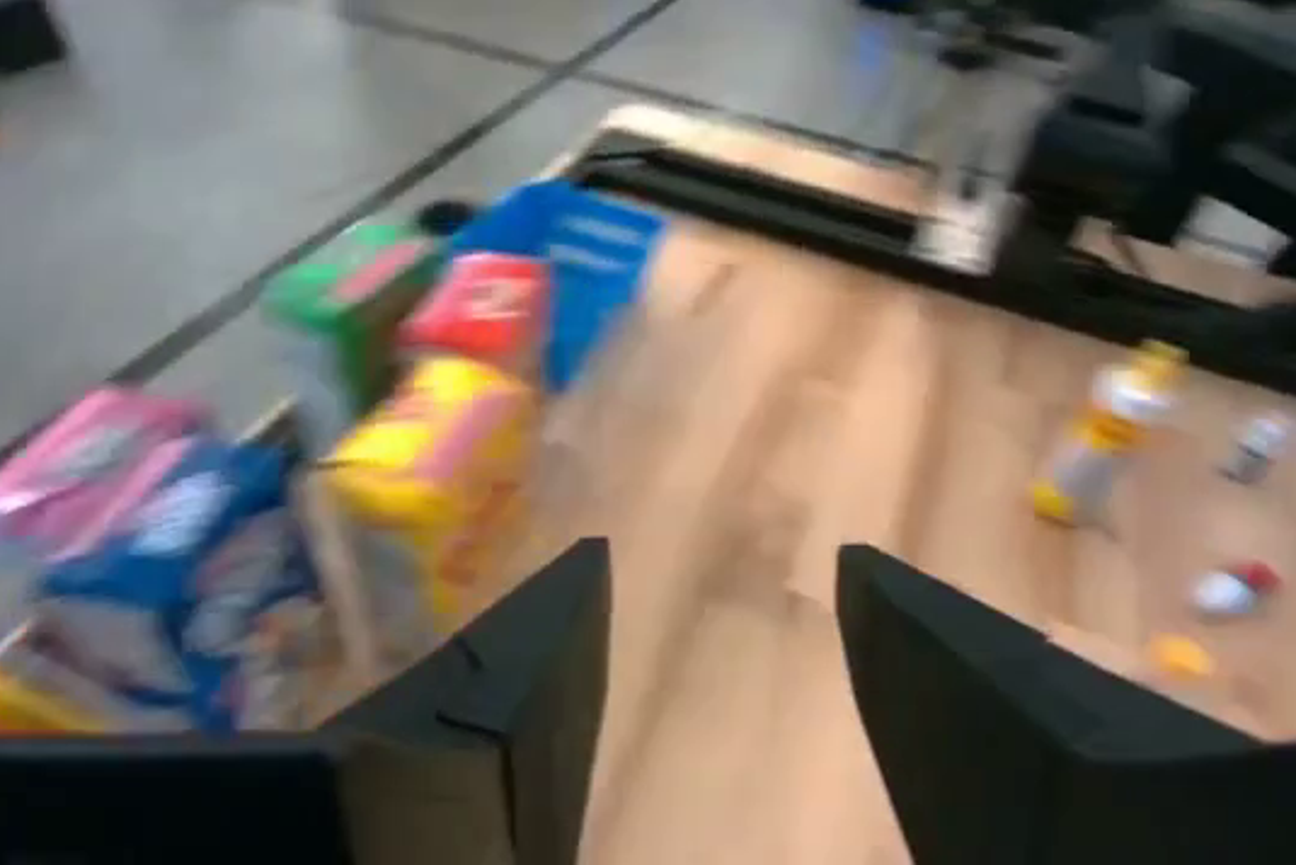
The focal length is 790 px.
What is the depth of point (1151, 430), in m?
0.52
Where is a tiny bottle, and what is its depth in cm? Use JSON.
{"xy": [1127, 403], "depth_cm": 39.6}
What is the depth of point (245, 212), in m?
2.17
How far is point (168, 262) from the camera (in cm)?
197.8
